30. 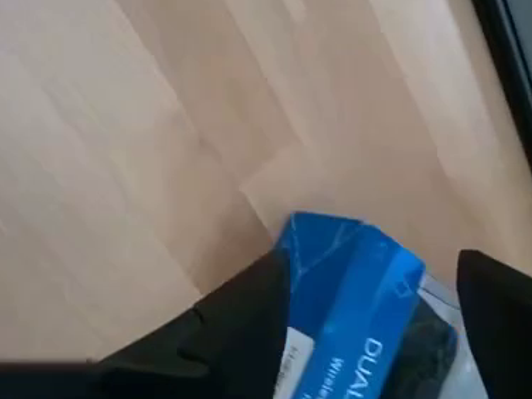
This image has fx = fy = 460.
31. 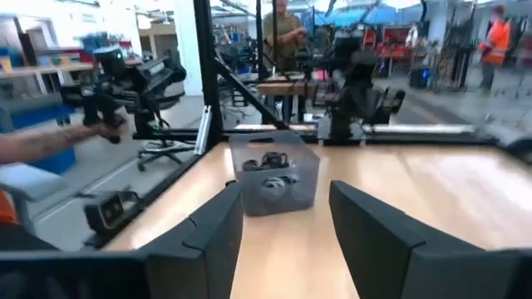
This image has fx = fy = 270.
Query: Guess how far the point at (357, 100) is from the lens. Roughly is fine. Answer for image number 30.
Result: 28 cm or so.
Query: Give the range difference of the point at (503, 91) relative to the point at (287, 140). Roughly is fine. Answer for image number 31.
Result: The point at (503, 91) sits 348 cm further back.
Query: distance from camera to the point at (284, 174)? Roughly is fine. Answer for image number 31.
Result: 42 cm.
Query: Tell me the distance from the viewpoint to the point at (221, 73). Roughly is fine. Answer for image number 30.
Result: The camera is 24 cm from the point at (221, 73).
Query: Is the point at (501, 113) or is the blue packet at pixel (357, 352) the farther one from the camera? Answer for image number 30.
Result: The farther one is the point at (501, 113).
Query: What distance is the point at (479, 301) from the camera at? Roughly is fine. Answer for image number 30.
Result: Depth: 9 cm.
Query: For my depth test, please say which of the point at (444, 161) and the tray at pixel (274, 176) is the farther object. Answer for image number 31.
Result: That's the point at (444, 161).
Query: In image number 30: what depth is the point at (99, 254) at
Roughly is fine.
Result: 21 cm.
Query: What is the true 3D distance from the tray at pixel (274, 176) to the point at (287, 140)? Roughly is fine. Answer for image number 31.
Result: Somewhere around 17 cm.
